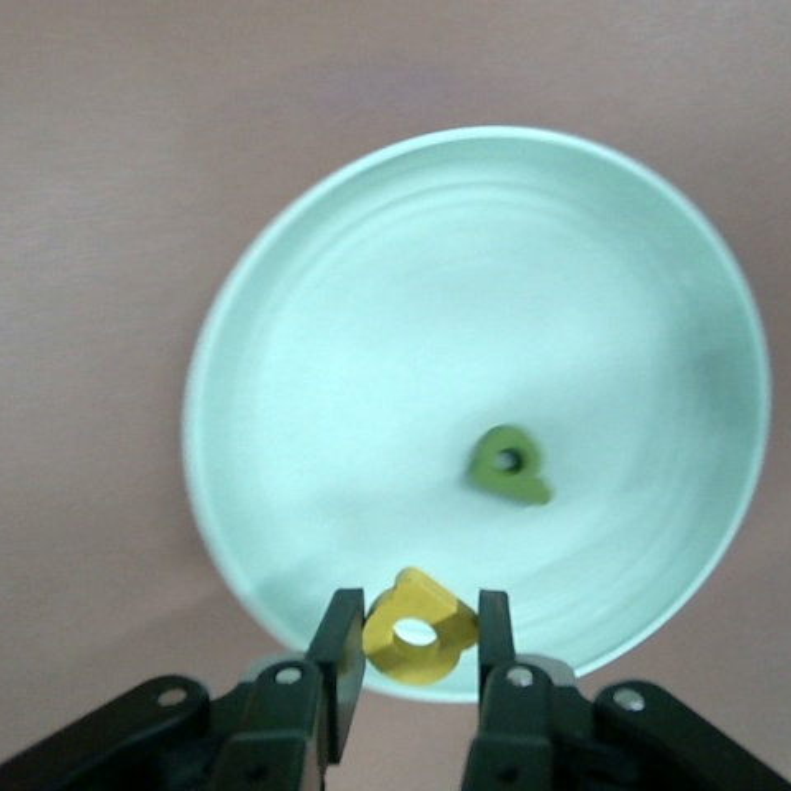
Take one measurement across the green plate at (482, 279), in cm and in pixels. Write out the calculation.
Physical size: about 19.5 cm
Edge pixels: (191, 367), (767, 420)
Apparent size = sqrt((767 - 191)^2 + (420 - 367)^2) = 578 px
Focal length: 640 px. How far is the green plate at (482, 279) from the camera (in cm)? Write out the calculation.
Distance from the camera = focal length * physical size / apparent size = 640 * 19.5 / 578 = 21.6 cm
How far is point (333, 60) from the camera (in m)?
0.203
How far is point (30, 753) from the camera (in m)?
0.097
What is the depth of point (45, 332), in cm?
20.6
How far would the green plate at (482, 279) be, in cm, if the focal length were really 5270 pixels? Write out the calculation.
Distance from the camera = focal length * physical size / apparent size = 5270 * 19.5 / 578 = 177.8 cm
